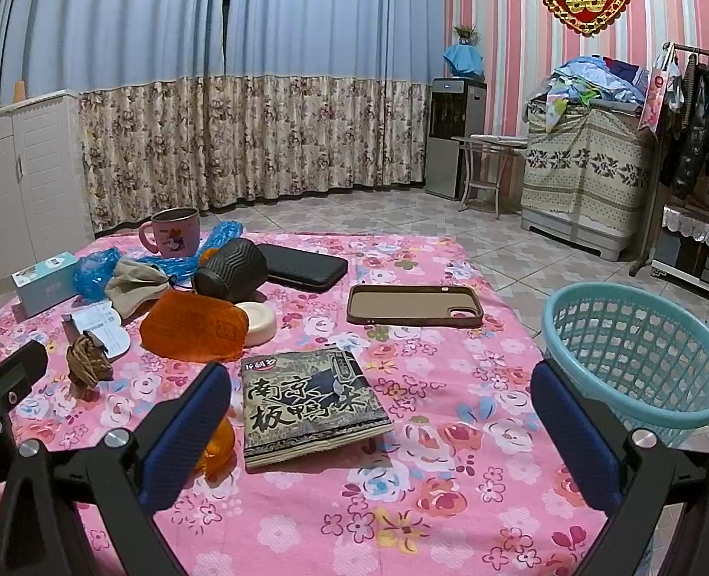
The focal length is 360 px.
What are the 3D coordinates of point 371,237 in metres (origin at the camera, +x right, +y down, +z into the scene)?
(0.028, -0.085, 0.610)

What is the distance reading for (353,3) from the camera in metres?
2.205

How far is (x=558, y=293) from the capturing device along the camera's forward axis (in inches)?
14.70

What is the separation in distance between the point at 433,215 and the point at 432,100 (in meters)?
1.158

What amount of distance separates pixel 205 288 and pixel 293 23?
101.32 inches

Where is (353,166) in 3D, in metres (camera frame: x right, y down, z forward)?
(-0.012, -0.995, 2.870)

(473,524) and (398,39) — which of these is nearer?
(473,524)

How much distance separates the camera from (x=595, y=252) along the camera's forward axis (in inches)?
72.90

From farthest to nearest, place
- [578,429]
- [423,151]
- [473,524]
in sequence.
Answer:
[423,151], [473,524], [578,429]

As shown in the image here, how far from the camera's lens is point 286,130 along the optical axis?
2.461 meters

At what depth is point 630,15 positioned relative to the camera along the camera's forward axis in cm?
134.2

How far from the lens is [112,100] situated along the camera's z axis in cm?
169.3

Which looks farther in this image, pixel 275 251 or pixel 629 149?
pixel 629 149

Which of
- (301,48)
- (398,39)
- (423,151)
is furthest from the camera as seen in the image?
(423,151)

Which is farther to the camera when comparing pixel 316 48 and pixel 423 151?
pixel 423 151

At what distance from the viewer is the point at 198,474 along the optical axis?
8.08 inches

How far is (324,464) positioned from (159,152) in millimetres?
2419

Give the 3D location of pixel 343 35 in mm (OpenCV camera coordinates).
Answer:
(-118, -1928, 2307)

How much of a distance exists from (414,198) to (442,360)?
266.0 centimetres

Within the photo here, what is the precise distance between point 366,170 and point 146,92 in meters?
1.864

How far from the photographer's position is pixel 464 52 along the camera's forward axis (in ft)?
7.998

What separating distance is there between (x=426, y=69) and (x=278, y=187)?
1672 millimetres

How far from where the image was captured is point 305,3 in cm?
205.0
